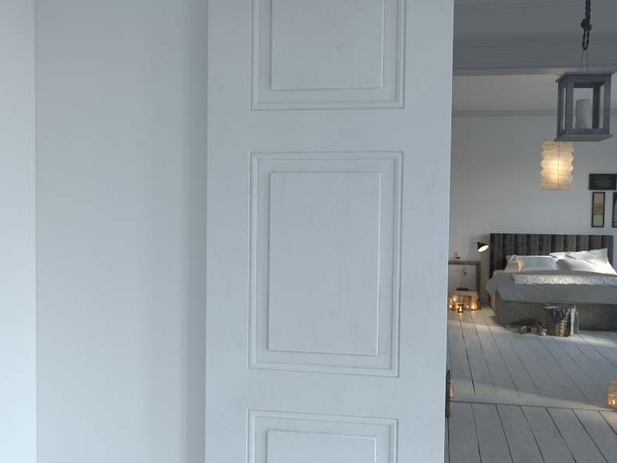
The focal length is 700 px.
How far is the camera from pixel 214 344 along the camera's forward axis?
1959 mm

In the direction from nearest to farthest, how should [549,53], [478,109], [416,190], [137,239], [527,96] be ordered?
[416,190] < [137,239] < [549,53] < [527,96] < [478,109]

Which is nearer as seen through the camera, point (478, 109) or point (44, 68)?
point (44, 68)

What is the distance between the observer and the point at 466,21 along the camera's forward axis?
4.82 m

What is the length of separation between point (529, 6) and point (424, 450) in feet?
12.3

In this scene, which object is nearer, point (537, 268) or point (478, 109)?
point (537, 268)

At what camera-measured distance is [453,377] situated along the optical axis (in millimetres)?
5625

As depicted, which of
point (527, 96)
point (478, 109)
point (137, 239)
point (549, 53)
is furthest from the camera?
point (478, 109)

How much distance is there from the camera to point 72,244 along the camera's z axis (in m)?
2.11

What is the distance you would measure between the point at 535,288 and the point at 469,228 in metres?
2.37

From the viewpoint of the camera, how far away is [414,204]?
72.8 inches

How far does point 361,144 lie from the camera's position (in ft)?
6.14

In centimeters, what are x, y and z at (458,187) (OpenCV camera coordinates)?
(222, -65, 1031)

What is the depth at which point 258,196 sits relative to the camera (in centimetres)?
193

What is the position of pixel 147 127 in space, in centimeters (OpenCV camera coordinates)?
(-47, -31, 206)

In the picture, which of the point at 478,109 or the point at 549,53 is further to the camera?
the point at 478,109

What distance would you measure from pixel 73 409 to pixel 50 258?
0.47m

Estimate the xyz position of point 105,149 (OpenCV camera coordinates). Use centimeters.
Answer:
(-61, -24, 208)

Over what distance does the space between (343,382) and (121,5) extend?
49.9 inches

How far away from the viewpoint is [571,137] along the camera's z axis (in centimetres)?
347

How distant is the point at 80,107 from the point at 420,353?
1.23 meters

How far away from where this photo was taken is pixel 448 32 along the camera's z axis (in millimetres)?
1821

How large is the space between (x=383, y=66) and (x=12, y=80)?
1059 mm
